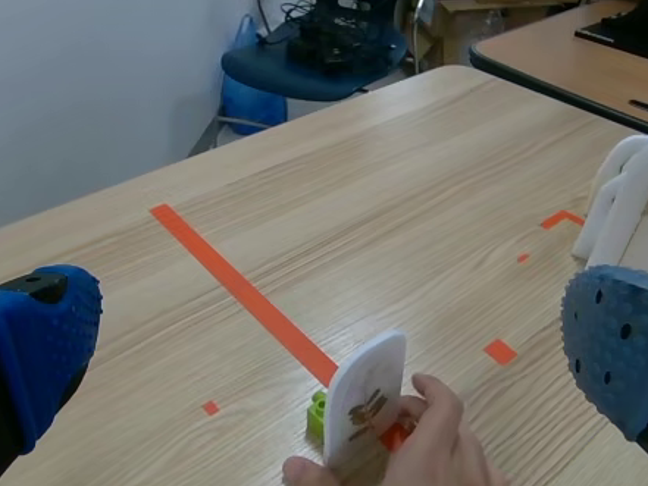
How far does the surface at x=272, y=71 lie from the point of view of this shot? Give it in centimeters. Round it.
Close to 165 centimeters.

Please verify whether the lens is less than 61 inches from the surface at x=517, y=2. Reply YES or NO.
NO

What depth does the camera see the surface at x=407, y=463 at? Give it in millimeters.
It's about 295 millimeters away.

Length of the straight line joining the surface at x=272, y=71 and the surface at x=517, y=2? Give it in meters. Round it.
Just about 1.36 meters.

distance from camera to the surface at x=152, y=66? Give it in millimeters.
1528 millimeters, roughly.

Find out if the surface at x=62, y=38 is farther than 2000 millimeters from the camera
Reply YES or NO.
NO

